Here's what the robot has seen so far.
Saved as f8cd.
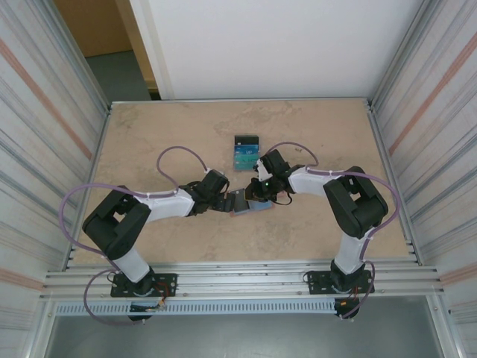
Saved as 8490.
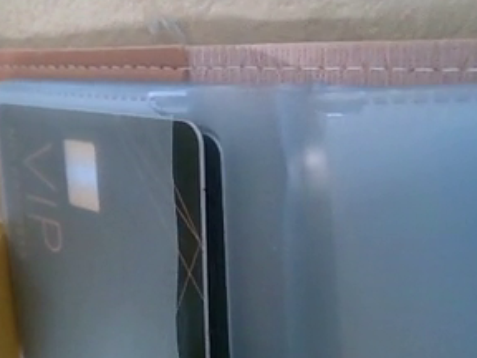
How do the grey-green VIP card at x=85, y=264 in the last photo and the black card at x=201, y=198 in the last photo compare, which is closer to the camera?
the black card
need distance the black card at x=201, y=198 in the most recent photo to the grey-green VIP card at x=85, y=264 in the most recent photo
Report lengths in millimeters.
~42 mm
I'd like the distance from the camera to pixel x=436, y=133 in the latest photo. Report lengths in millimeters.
~81 mm
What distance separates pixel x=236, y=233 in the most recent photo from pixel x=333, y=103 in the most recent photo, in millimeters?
~26 mm
